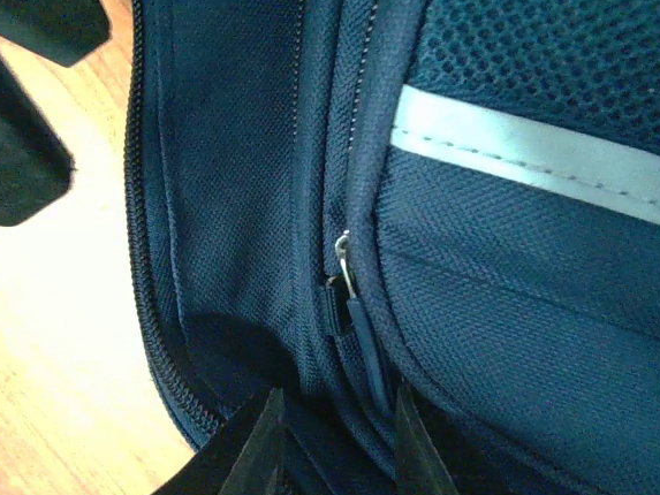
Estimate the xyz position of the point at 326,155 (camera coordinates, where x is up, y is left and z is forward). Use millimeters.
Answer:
(19, 1, 93)

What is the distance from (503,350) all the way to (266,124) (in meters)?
0.07

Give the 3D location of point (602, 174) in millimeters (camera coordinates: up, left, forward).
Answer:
(11, -42, 69)

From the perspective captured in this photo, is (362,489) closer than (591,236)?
No

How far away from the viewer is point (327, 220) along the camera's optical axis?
0.310 ft

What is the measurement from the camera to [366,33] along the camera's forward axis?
7.8 centimetres

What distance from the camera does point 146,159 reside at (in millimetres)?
103

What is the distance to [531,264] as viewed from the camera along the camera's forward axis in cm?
7.4

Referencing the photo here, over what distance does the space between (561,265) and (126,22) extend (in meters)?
0.14

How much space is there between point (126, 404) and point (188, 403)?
6.8 cm

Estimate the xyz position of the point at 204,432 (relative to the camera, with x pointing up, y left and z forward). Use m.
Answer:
(-0.040, 0.027, 0.097)

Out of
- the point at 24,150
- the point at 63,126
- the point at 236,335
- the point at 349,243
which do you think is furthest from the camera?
the point at 63,126

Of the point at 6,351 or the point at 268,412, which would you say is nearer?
the point at 268,412

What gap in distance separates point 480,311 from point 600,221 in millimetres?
24

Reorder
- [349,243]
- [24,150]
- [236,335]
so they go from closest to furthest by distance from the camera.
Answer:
[24,150] → [349,243] → [236,335]

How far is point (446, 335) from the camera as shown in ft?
0.26

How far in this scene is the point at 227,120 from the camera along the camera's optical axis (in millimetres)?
111

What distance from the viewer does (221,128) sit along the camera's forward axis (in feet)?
0.36

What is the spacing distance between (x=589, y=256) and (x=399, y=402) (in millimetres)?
41

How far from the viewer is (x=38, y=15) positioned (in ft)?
0.32

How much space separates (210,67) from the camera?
0.361ft

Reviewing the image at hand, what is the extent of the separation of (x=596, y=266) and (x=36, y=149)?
0.09m
